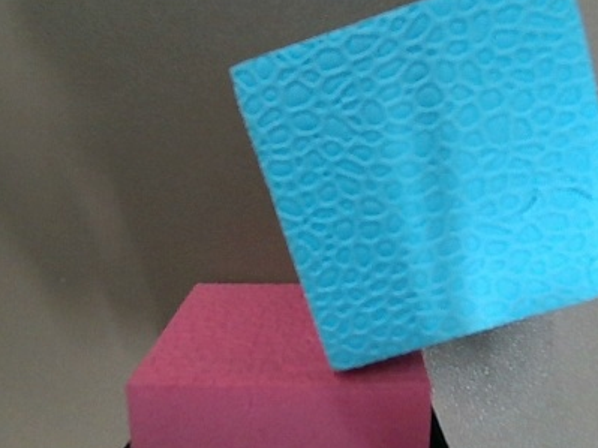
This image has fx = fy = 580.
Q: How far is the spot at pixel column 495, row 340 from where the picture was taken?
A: Roughly 166 millimeters from the viewpoint.
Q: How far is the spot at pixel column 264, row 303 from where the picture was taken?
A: Roughly 152 millimeters from the viewpoint.
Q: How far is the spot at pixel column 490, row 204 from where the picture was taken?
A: Roughly 97 millimeters from the viewpoint.
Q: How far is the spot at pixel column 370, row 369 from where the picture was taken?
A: Roughly 114 millimeters from the viewpoint.
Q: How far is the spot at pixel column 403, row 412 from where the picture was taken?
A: Roughly 109 millimeters from the viewpoint.
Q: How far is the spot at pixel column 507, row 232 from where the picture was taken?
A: Roughly 98 millimeters from the viewpoint.
